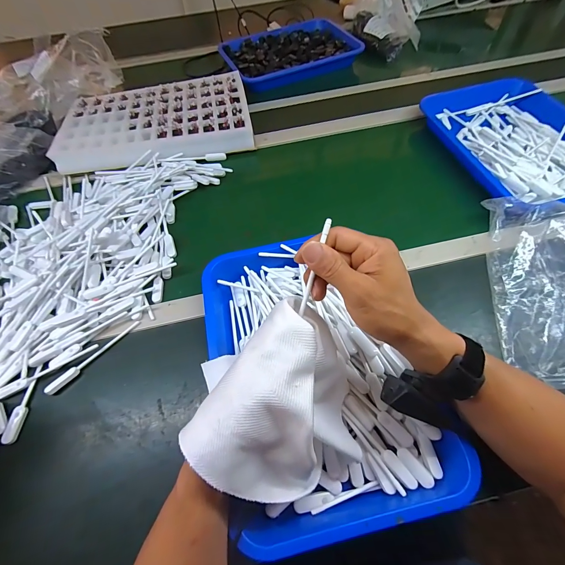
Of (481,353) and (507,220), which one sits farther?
(507,220)

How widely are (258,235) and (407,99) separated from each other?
0.63 metres

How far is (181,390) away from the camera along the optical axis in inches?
16.00

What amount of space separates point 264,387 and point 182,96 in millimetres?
738

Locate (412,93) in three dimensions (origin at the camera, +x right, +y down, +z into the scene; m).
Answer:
(0.368, -0.537, 0.844)

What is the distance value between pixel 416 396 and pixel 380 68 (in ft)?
2.99

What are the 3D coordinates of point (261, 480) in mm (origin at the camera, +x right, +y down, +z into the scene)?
(-20, 183, 274)

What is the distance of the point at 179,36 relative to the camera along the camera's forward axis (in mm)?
1804

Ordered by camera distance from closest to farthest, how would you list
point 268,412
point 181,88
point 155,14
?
point 268,412 → point 181,88 → point 155,14

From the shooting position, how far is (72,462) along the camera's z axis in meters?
0.37

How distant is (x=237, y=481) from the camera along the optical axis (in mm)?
258

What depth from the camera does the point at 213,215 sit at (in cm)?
61.7

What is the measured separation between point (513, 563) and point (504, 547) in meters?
0.04

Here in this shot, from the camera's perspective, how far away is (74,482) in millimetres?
358

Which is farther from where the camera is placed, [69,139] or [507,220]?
[69,139]

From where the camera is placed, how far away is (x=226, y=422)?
0.839ft

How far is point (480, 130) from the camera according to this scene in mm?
616

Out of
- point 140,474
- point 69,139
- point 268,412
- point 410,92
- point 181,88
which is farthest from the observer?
point 410,92

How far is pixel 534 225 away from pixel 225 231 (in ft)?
1.73

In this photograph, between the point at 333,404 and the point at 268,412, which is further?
the point at 333,404

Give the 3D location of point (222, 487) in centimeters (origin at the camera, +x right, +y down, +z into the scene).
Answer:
(-5.1, 17.4, 25.2)

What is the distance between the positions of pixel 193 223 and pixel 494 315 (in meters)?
0.54

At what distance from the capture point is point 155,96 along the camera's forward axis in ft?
2.36
